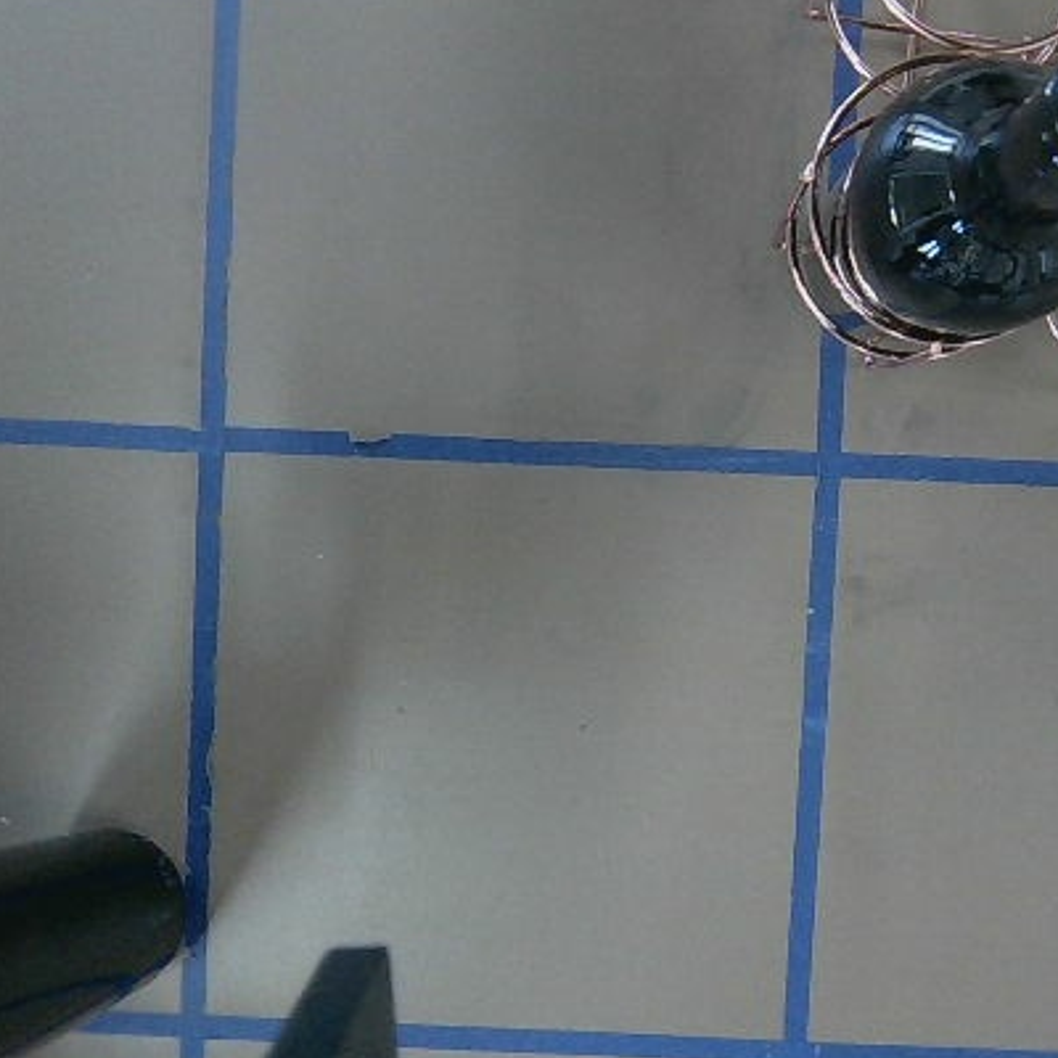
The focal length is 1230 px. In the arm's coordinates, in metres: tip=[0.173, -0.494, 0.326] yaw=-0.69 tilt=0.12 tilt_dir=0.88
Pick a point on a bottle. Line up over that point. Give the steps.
Bottle: at (987, 183)
Going straight down, the gripper lands at: (701, 669)
Error right in the image ≈ 0.066 m
Error up in the image ≈ 0.136 m
Image right, in the arm's axes = (cos(yaw), sin(yaw)) = (cos(-0.69), sin(-0.69)) = (0.771, -0.637)
Image up, in the arm's axes = (-sin(yaw), cos(yaw)) = (0.637, 0.771)
Move = error right · image right + error up · image up = 0.066 · (0.771, -0.637) + 0.136 · (0.637, 0.771) = (0.138, 0.063) m
Goal = tip + move = (0.173, -0.494) + (0.138, 0.063) = (0.311, -0.431) m
Length of the move = √(0.138² + 0.063²) = 0.152 m
Lined up before the move (within 0.02 m)? 0.152 ≥ 0.02, so no
